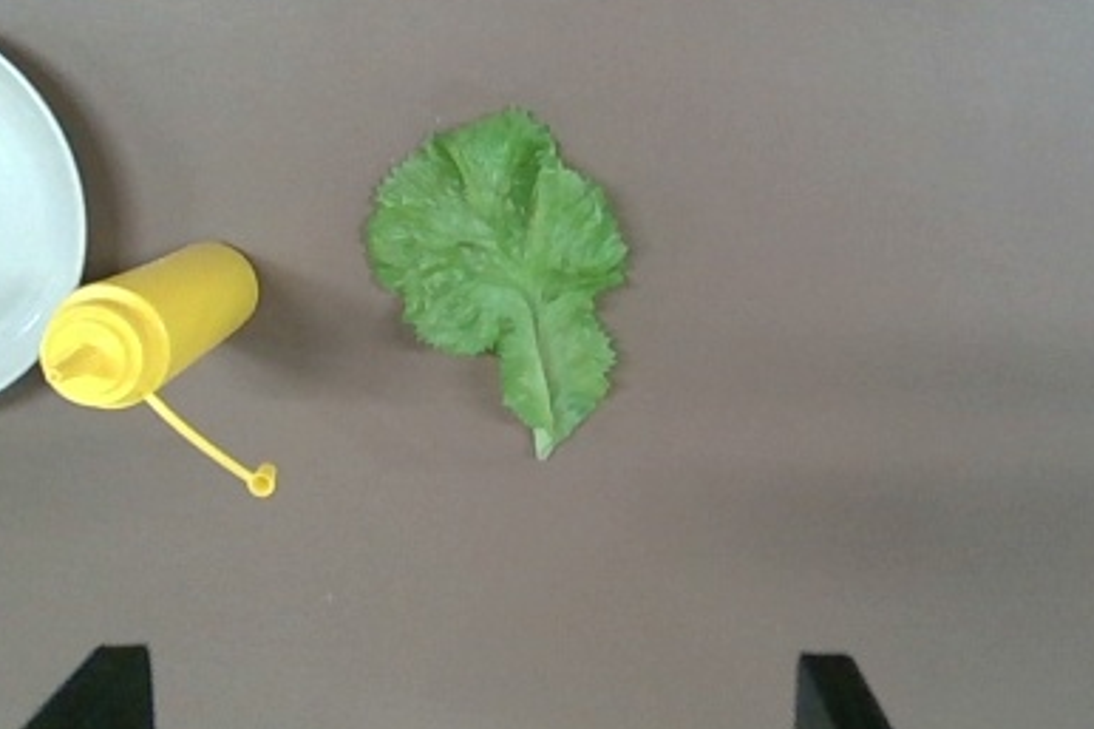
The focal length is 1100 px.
Query: If this image were projected onto a thin screen and watched from in front of the screen, would the yellow squeeze bottle at pixel <143, 324> appear to the right or left of the lettuce leaf?
Result: Left
Query: Would the yellow squeeze bottle at pixel <143, 324> have to shift right in the image to move horizontally toward the lettuce leaf?
Result: Yes
